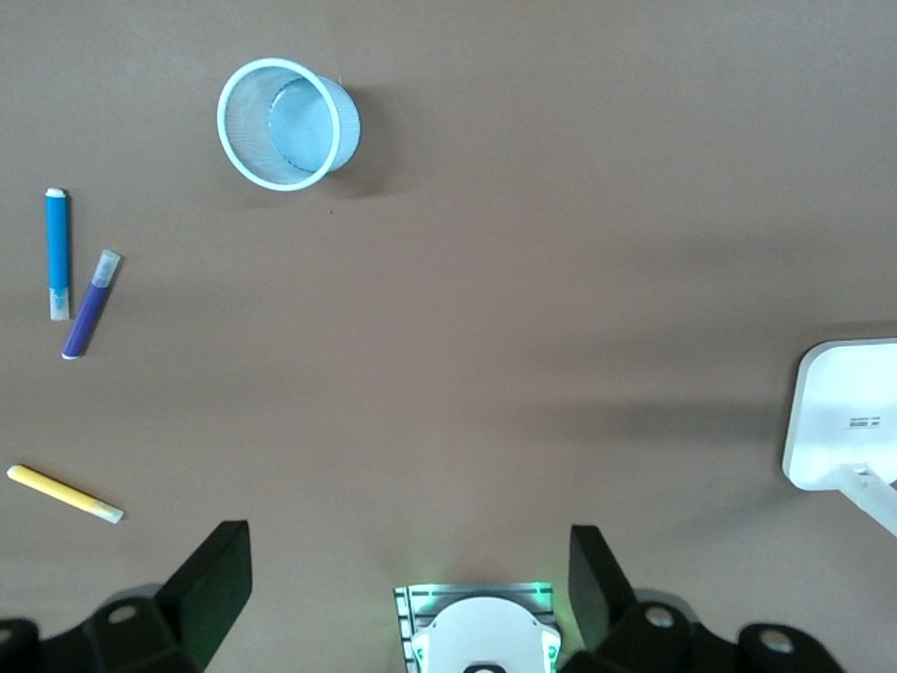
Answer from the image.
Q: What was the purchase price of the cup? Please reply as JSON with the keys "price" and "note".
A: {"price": null, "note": "The purchase price cannot be determined from the photo."}
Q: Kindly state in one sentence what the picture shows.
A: The picture shows a view from above a gripper of a plain surface with an empty light blue cup, three scattered markers and part of a white object.
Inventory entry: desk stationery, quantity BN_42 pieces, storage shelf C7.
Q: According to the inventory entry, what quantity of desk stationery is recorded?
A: The recorded quantity is BN_42 pieces.
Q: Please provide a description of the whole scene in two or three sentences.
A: A plain brownish-grey surface holds a light blue mesh cup near the top and three markers, coloured blue, purple and yellow, on the left. A white object with a rounded corner is partly visible at the right edge. The black fingers of a gripper and a white device with a greenish glow appear along the bottom.
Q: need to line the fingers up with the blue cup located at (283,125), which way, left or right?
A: Left.
